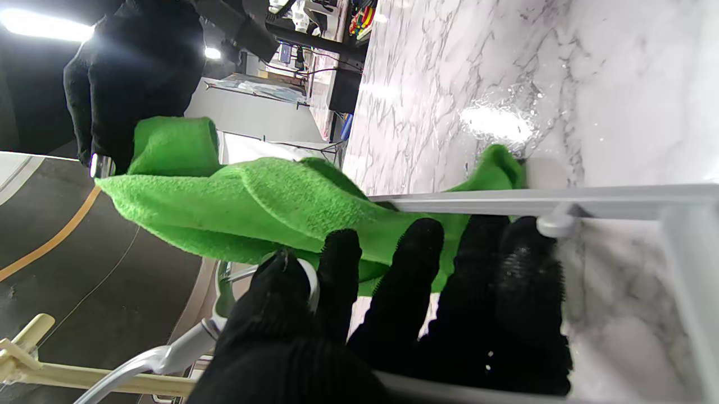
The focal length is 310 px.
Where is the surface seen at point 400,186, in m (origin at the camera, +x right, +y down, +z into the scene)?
(0.068, -0.040, 0.438)

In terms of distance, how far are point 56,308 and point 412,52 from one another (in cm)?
74.3

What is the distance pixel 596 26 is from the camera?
17.5 centimetres

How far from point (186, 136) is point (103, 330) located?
0.535m

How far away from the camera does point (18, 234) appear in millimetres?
649

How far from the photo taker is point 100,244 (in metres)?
0.706

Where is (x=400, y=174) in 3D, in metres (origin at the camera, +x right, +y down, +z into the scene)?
(0.069, -0.058, 0.445)

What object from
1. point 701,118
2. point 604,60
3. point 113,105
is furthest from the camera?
point 113,105

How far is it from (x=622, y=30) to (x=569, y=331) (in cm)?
16.5

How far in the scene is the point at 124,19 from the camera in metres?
0.197

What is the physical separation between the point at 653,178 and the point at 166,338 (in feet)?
2.242

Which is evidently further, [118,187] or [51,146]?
[51,146]

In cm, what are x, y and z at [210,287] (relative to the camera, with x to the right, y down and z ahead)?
(-32.9, 16.9, 71.0)

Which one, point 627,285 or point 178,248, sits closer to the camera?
point 627,285

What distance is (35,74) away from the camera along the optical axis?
2.836 meters

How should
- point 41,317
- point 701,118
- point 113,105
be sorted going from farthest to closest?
point 41,317 > point 113,105 > point 701,118

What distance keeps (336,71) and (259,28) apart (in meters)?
1.108

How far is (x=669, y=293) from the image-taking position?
0.129 m

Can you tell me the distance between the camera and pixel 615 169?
0.515ft

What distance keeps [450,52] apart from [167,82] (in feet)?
0.934

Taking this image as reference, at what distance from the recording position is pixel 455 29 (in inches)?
13.22

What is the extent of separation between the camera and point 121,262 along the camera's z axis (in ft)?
2.241

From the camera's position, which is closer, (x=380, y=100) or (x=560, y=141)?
(x=560, y=141)
